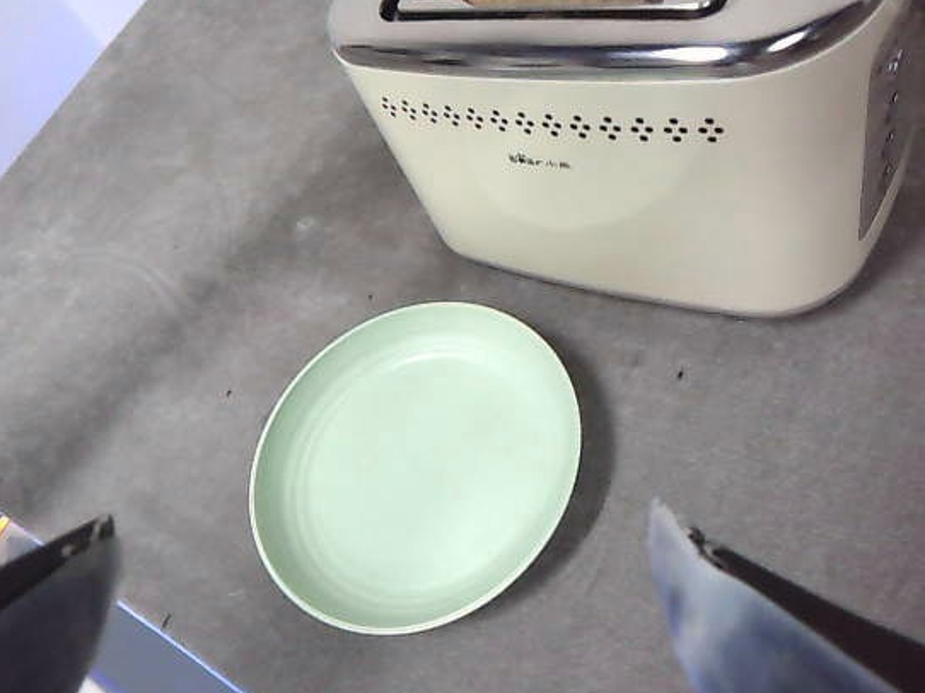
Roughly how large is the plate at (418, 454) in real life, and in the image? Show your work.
Actual size: about 19.7 cm
Edge pixels: (288, 595), (544, 339)
Size in the image = sqrt((544 - 288)^2 + (595 - 339)^2) = 362 px
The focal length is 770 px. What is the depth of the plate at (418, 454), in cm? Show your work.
Distance from the camera = focal length * actual size / size in the image = 770 * 19.7 / 362 = 41.9 cm
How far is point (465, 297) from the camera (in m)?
0.498
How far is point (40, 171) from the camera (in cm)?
83.1
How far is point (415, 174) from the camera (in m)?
0.435
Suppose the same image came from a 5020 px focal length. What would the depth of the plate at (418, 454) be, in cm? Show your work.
Distance from the camera = focal length * actual size / size in the image = 5020 * 19.7 / 362 = 273.2 cm
